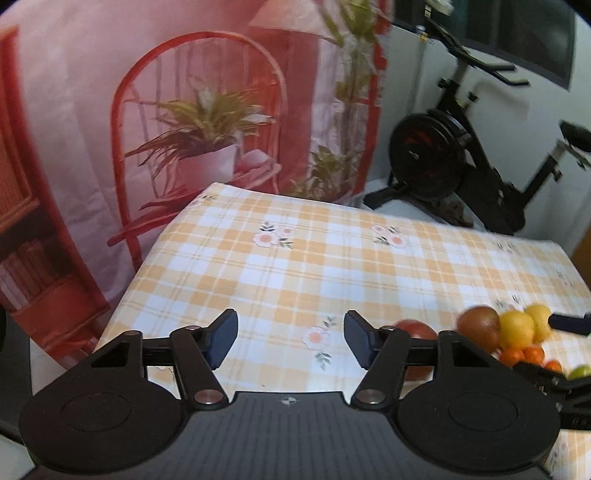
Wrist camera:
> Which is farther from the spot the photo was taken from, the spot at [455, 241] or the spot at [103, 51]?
the spot at [455, 241]
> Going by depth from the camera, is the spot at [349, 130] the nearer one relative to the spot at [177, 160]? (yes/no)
no
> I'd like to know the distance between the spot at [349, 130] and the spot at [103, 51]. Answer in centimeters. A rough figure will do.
75 centimeters
